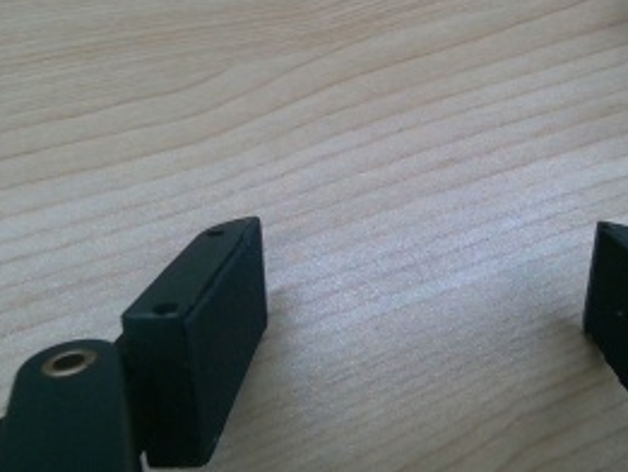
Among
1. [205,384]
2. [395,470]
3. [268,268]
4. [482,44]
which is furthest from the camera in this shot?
[482,44]

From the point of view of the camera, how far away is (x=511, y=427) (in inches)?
3.88

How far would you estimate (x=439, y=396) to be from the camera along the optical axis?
10.3cm

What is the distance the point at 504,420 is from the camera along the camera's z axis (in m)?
0.099

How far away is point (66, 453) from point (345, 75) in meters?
0.116

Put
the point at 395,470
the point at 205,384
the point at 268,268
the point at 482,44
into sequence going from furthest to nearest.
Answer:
the point at 482,44, the point at 268,268, the point at 395,470, the point at 205,384

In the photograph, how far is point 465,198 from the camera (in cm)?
12.3

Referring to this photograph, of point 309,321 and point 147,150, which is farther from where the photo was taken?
point 147,150

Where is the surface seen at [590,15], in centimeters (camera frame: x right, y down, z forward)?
(8.3, -6.7, 14.7)

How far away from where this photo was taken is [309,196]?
4.98 inches

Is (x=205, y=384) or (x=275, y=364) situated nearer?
(x=205, y=384)

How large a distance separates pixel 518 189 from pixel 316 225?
50 mm

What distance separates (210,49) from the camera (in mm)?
151

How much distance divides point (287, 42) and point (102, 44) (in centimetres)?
5.2

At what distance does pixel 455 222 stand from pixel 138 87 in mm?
92

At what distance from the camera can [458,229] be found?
0.391ft

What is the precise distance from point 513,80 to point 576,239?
0.163 feet

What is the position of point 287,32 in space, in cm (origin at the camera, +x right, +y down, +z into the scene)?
(-0.7, -5.9, 15.2)

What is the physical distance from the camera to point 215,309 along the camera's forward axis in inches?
2.83

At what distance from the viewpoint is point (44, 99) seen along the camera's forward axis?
146 millimetres

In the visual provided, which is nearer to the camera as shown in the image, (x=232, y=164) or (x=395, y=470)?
(x=395, y=470)

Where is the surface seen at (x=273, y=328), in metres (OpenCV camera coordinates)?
(-0.008, 0.019, 0.112)

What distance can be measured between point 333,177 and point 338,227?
0.56 inches
